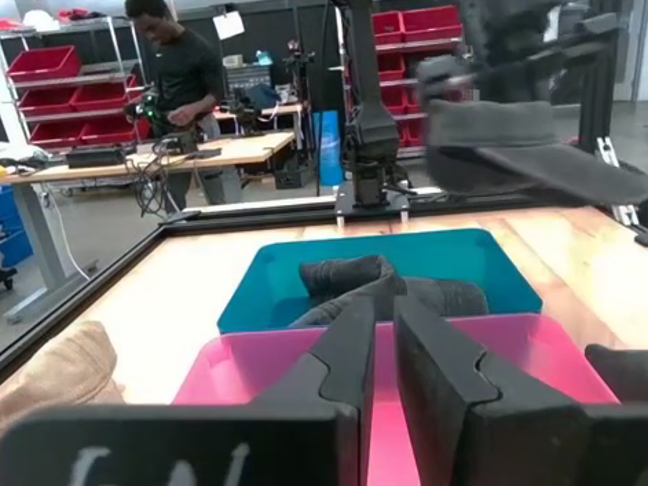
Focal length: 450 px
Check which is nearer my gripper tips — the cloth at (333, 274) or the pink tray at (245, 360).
the pink tray
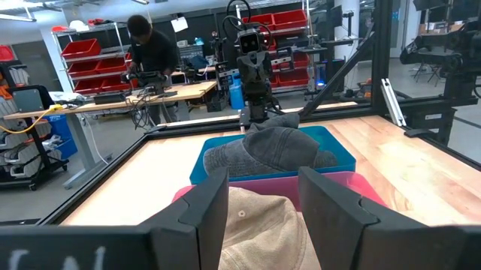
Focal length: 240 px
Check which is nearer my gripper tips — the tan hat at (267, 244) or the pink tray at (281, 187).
the tan hat
